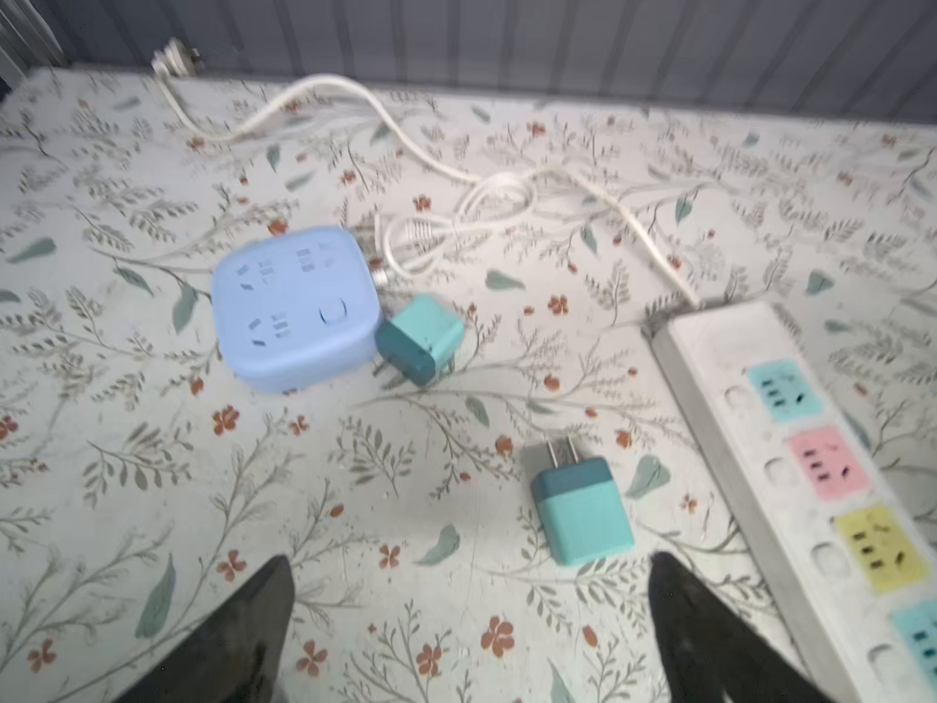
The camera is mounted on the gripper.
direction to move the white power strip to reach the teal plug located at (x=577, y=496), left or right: left
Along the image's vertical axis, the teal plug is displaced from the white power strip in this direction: up.
